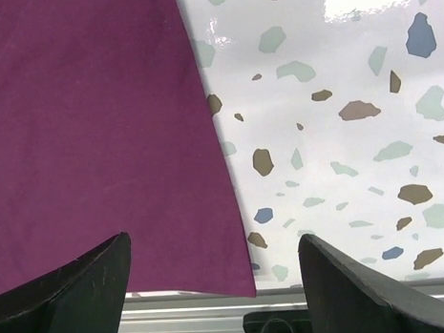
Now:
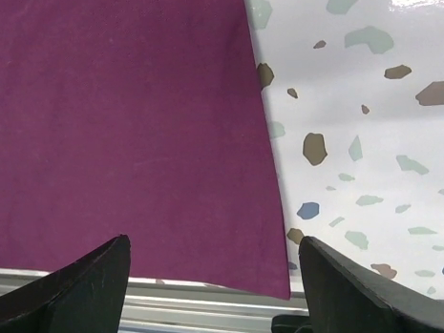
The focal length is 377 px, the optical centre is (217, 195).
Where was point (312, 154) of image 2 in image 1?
[261, 166]
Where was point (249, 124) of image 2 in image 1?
[205, 145]
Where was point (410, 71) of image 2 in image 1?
[331, 94]
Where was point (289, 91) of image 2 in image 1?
[236, 115]
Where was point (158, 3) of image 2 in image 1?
[118, 50]
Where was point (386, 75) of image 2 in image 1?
[313, 98]
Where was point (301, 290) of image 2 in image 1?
[264, 288]
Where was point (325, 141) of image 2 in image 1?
[270, 155]
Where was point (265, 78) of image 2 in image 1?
[215, 107]
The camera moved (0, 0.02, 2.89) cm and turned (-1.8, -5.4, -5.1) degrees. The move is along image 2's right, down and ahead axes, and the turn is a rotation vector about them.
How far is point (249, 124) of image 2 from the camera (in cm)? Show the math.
Same point in image 1: (205, 145)
Lens distortion: small
Without the rotation = (205, 145) rotated by (1.8, 5.4, 5.1) degrees = (246, 133)
Parallax in y = 133 - 124 = 9 px, too small to triangulate
Depth ≈ 19.4 cm
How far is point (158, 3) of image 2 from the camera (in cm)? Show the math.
Same point in image 1: (118, 50)
Lens distortion: small
Without the rotation = (118, 50) rotated by (1.8, 5.4, 5.1) degrees = (168, 32)
Parallax in y = 32 - 3 = 29 px
Pixels from centre = 32 - 195 = -163 px
Depth = (focal length · move down - pixels from centre · move ahead) / parallax = (377 · 0.02 - (-163) · 2.89) / 29 = (7.54 - (-471.07)) / 29 = 478.61 / 29 = 16.5 cm
